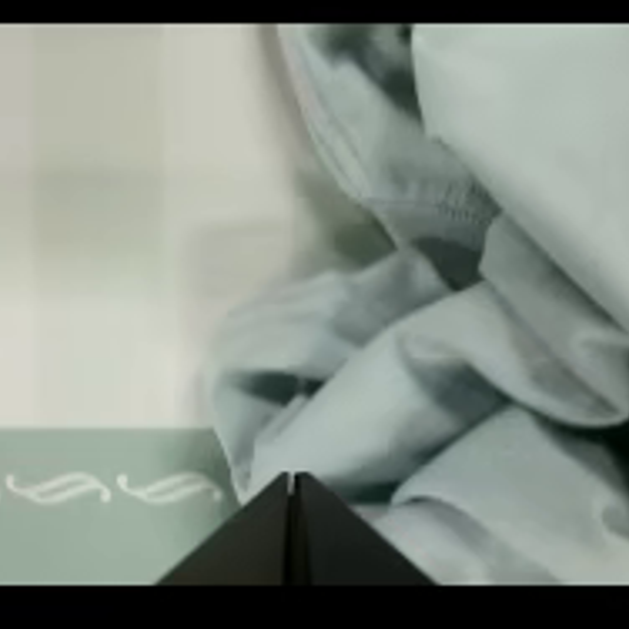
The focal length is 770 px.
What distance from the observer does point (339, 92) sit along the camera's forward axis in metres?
0.218

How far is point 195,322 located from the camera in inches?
9.79

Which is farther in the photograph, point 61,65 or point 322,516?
point 61,65

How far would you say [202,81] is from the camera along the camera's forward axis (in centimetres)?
24.2

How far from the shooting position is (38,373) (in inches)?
9.69

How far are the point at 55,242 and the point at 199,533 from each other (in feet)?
0.349

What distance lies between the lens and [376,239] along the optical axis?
9.83 inches

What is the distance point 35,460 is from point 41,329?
0.142 feet

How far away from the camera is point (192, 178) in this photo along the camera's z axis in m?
0.244

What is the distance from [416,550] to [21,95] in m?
0.181

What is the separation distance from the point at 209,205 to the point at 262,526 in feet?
0.399

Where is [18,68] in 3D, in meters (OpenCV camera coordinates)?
(-0.093, -0.077, 0.241)

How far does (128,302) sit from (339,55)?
10.0 centimetres

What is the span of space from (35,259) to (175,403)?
0.065 metres

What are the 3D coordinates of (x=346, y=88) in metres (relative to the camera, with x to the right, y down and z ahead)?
(0.009, -0.063, 0.217)

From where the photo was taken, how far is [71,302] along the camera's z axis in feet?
0.807

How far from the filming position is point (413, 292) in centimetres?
21.3

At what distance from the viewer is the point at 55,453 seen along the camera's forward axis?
0.248m

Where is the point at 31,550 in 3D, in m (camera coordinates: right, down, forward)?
(-0.094, 0.078, 0.248)
